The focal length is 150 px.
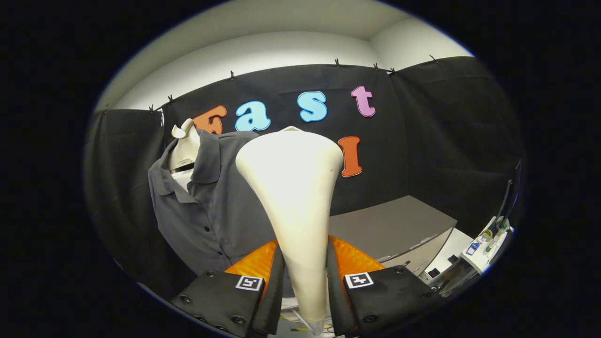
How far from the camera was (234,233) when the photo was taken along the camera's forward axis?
36.0 cm

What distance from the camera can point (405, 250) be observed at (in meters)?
0.32

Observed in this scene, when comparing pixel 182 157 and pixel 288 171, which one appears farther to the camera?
pixel 182 157

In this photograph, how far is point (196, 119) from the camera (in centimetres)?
86.2

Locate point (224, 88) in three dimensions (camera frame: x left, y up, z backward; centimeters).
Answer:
(60.7, 75.3, -85.4)

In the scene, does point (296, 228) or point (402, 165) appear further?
point (402, 165)

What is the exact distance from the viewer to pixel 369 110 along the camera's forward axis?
41.22 inches

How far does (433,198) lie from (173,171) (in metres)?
1.66

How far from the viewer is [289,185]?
0.11 metres

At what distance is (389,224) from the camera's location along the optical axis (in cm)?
46.5

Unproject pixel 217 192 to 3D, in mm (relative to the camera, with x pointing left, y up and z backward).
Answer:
(221, -50, -341)

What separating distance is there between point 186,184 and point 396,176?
1.42 meters

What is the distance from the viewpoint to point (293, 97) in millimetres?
943

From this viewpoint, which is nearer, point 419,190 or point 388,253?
point 388,253

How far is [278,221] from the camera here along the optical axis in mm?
113

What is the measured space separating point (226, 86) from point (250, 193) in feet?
3.48

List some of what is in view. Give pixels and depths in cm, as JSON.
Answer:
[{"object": "white mannequin bust", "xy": [184, 145], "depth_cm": 32.7}, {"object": "garment steamer", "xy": [293, 188], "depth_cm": 11.3}, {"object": "small square black-and-white marker", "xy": [249, 282], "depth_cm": 5.9}]

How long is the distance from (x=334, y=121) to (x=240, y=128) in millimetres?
663
